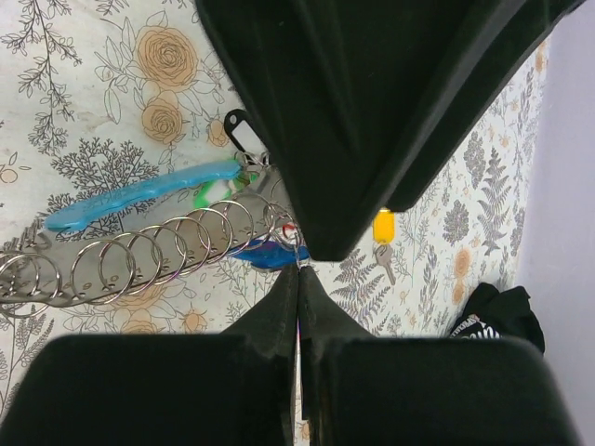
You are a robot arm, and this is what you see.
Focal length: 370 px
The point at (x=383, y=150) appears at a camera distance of 3.1 inches.
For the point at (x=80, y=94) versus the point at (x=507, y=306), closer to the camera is the point at (x=80, y=94).
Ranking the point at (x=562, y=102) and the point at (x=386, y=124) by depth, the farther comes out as the point at (x=562, y=102).
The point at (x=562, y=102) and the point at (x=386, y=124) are 26.6 inches apart.
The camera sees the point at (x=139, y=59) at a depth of 8.8 inches.
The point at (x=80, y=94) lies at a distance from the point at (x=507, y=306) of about 21.0 inches.
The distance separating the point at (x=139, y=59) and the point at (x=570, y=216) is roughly 24.8 inches.
